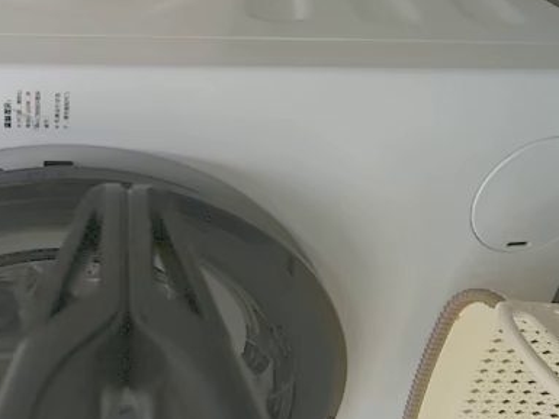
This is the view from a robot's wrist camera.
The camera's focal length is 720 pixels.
[INFO] more remote of the point at (555, 251) and the point at (234, 109): the point at (555, 251)
[INFO] distance from camera to the point at (475, 392): 67.6 centimeters
[INFO] farther object (the point at (44, 223) | the point at (417, 3)): the point at (417, 3)
[INFO] distance camera to the point at (267, 155): 50.9 centimeters
[INFO] the point at (147, 21) observed depth: 49.7 centimeters
[INFO] the point at (234, 109) → the point at (475, 392) length: 34.5 centimeters
